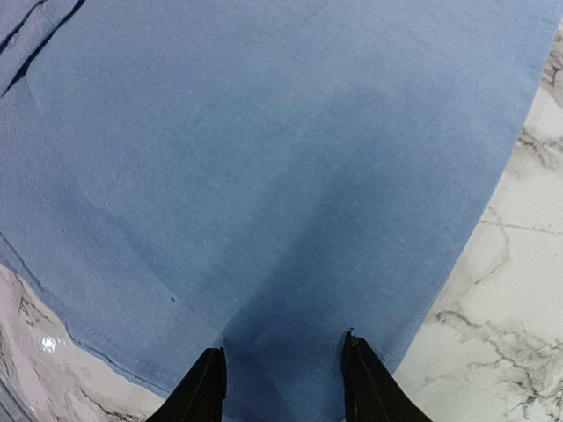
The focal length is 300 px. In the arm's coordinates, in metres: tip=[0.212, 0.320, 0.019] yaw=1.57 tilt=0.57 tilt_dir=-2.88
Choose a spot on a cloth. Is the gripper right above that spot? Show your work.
Cloth: pixel (255, 179)
Spot straight below the gripper: (280, 356)
Error right in the image ≈ -0.008 m
Error up in the image ≈ 0.063 m
Image right, in the arm's axes = (cos(yaw), sin(yaw)) = (cos(1.57), sin(1.57)) = (0.001, 1.000)
Image up, in the arm's axes = (-sin(yaw), cos(yaw)) = (-1.000, 0.001)
Move = error right * image right + error up * image up = -0.008 * (0.001, 1.000) + 0.063 * (-1.000, 0.001) = (-0.063, -0.008) m
Target = tip + move = (0.212, 0.320) + (-0.063, -0.008) = (0.149, 0.312) m
Length of the move = sqrt((-0.063)^2 + (-0.008)^2) = 0.064 m
Lined up (within 0.02 m)? 0.064 >= 0.02, so no
